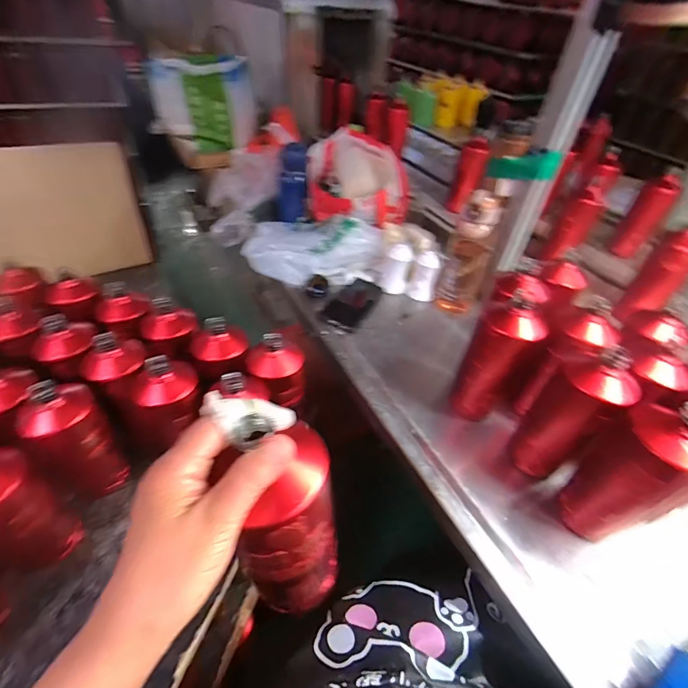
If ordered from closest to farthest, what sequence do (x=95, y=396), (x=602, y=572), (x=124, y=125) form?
(x=602, y=572) → (x=95, y=396) → (x=124, y=125)

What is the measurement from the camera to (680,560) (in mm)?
502

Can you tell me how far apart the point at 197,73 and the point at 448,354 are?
1.098m

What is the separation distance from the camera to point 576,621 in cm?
42.2

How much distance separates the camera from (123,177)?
6.043 feet

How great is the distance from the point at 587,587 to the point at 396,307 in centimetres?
56.1

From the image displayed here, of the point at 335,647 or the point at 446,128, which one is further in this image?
the point at 446,128

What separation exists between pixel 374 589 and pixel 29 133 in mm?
2424

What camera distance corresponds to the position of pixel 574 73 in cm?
55.0

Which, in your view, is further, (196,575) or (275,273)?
(275,273)

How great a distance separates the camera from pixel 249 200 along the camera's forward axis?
38.67 inches

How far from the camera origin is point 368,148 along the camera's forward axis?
0.883 meters

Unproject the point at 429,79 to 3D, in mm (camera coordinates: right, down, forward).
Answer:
(417, -1287, 1867)

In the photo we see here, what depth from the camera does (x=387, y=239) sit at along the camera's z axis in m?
0.863

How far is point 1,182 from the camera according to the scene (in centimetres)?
178.7

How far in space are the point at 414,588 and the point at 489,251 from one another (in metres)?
0.592

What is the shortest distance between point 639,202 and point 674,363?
2.474 feet

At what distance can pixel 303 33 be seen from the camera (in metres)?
1.267

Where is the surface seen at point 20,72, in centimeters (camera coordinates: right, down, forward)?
(-140.0, -117.6, 165.9)

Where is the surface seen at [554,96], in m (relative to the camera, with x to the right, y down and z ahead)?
(0.324, -0.382, 0.592)

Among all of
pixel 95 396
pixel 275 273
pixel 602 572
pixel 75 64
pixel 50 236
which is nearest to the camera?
pixel 602 572

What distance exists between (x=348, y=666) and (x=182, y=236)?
2545 mm

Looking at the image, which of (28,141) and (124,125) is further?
(124,125)
